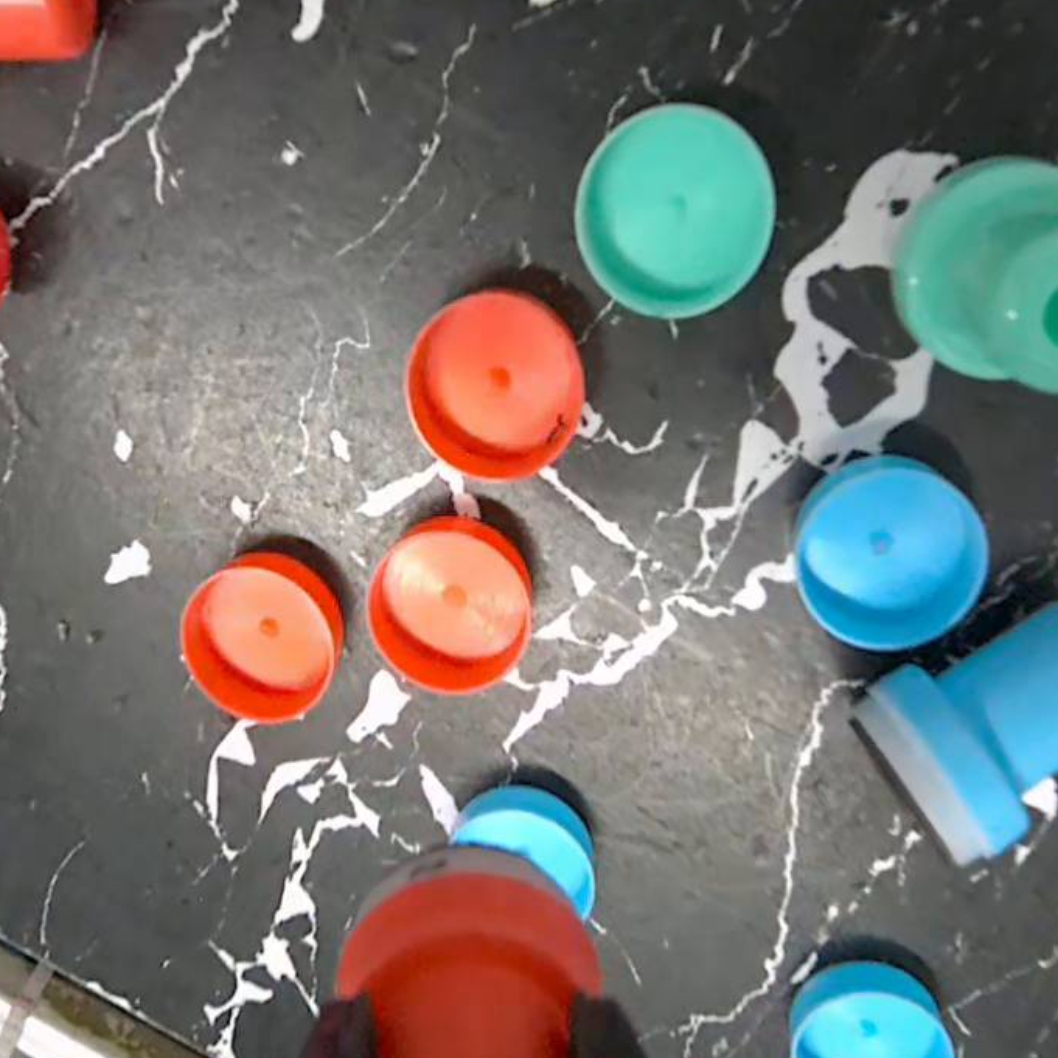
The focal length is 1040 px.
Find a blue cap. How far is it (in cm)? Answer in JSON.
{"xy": [867, 1024], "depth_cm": 18.0}
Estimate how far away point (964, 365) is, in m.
0.137
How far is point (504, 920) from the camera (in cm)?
9.1
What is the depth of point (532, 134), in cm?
14.8
